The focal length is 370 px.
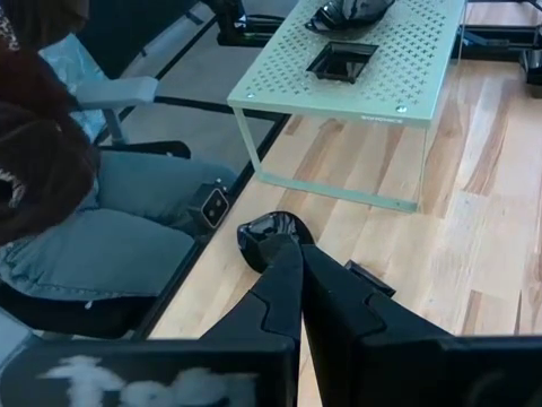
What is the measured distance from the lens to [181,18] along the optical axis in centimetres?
315.2

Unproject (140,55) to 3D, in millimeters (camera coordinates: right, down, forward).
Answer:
(-1032, -1168, 2887)

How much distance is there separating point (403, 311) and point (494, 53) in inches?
26.44

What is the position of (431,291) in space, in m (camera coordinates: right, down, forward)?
(0.174, 0.094, 0.394)

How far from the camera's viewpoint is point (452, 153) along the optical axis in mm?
498

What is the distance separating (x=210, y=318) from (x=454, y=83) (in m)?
0.51

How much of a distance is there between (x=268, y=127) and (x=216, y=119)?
1567 millimetres

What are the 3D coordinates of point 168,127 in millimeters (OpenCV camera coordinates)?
(-610, -457, 2193)

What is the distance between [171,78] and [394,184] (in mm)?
2398

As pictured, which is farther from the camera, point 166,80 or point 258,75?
point 166,80

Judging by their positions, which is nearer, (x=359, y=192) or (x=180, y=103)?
(x=359, y=192)

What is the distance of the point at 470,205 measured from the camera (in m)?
0.44

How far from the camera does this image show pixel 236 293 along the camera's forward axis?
44.8cm

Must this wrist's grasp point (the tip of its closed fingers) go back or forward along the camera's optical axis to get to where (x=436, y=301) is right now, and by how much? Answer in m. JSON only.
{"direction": "forward", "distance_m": 0.276}

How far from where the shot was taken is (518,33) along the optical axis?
1.916ft

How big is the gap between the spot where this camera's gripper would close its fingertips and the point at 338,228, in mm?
368

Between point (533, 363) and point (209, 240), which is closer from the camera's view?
point (533, 363)

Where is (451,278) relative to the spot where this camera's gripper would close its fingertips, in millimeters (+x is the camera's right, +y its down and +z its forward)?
(185, 64, 288)

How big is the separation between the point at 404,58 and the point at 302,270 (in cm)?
39.0

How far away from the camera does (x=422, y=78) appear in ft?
1.24

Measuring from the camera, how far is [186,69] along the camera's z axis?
8.480 feet

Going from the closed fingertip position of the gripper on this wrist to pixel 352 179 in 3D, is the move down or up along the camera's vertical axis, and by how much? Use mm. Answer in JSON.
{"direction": "up", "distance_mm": 52}

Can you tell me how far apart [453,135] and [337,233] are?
22.8cm

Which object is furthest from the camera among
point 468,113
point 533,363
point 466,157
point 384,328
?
point 468,113

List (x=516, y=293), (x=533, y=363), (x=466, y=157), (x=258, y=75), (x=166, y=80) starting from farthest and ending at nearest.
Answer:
(x=166, y=80)
(x=466, y=157)
(x=258, y=75)
(x=516, y=293)
(x=533, y=363)

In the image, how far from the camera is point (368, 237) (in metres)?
0.45

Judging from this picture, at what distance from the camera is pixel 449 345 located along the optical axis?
0.04 m
